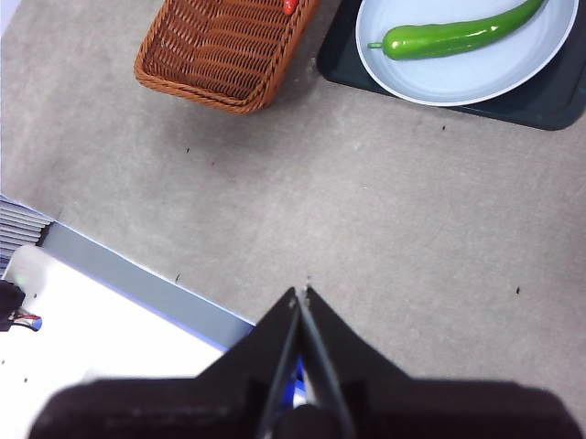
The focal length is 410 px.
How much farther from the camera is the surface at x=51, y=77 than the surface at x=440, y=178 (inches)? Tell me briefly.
9.9 in farther.
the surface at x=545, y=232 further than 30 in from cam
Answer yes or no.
no
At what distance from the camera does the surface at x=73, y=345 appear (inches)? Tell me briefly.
Somewhere near 20.5 in.
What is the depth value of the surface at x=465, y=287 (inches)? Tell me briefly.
Depth: 14.5 in.
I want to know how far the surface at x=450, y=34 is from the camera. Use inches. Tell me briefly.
It's about 15.4 in away.
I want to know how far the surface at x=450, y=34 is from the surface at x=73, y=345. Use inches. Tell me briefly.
21.9 in or so.
